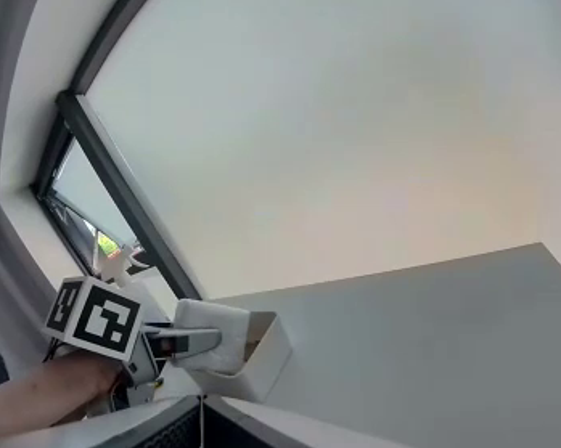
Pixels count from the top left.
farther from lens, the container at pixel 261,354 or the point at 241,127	point at 241,127
